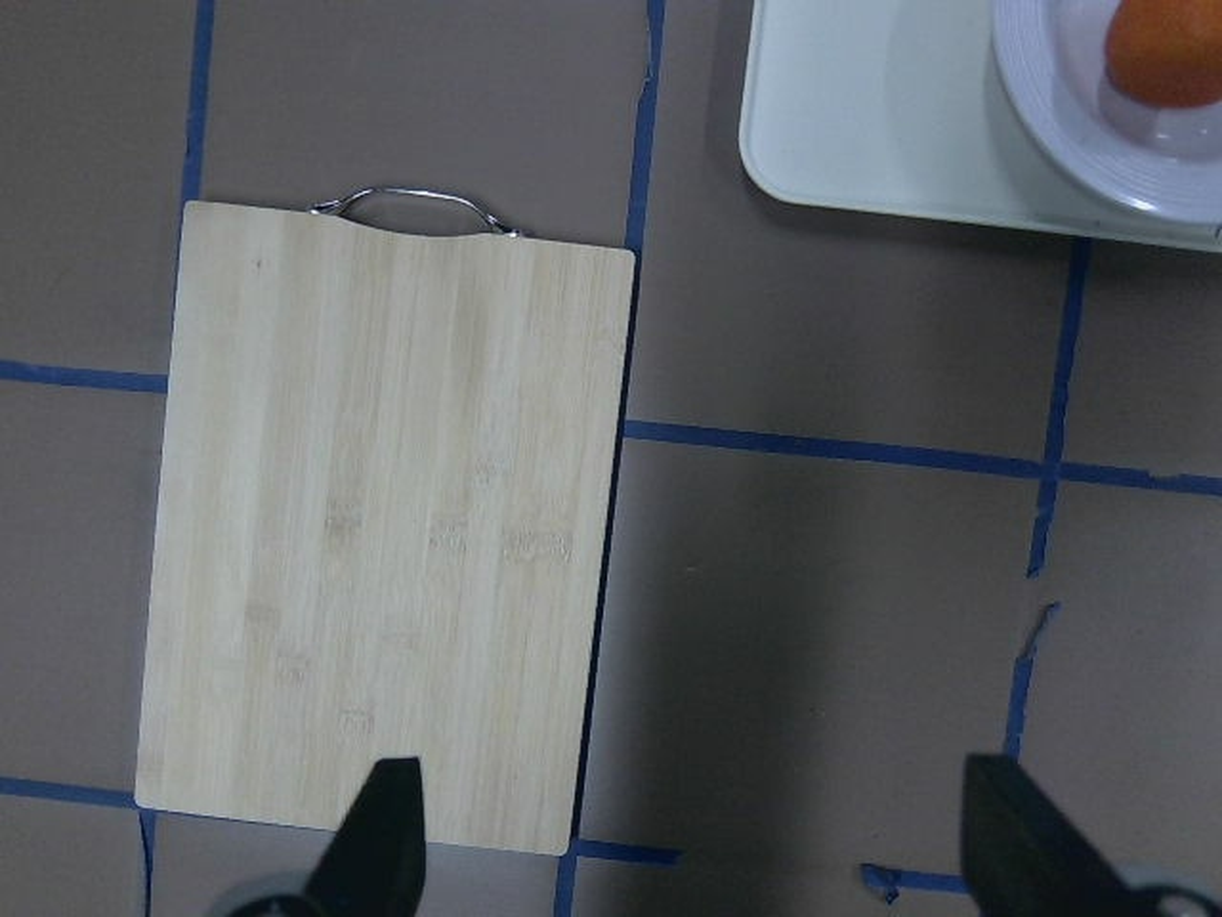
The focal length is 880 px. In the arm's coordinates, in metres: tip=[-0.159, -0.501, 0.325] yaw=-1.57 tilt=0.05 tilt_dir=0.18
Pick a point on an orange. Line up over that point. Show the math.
Orange: at (1165, 42)
Going straight down, the gripper lands at: (644, 532)
Offset right in the picture: about 0.249 m
Offset up in the picture: about 0.238 m
Picture right, in the arm's axes = (cos(yaw), sin(yaw)) = (cos(-1.57), sin(-1.57)) = (0.001, -1.000)
Picture up, in the arm's axes = (-sin(yaw), cos(yaw)) = (1.000, 0.001)
Move = offset right * picture right + offset up * picture up = 0.249 * (0.001, -1.000) + 0.238 * (1.000, 0.001) = (0.238, -0.249) m
New position = tip + move = (-0.159, -0.501) + (0.238, -0.249) = (0.079, -0.750) m
Length of the move = sqrt(0.238^2 + (-0.249)^2) = 0.344 m
Lined up before moving (within 0.02 m)? 0.344 >= 0.02, so no
